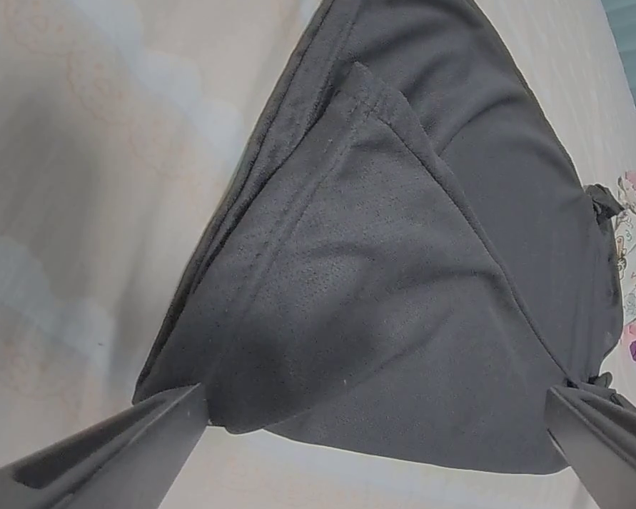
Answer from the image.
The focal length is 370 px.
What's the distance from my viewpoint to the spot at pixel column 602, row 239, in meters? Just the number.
0.432
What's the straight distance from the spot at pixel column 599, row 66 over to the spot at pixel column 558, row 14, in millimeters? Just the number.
287
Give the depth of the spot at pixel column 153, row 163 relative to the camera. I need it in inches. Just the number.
4.4
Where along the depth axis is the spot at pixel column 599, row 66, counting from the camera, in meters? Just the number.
0.569
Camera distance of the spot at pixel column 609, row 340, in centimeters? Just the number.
45.2
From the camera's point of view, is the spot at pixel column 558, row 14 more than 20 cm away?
Yes
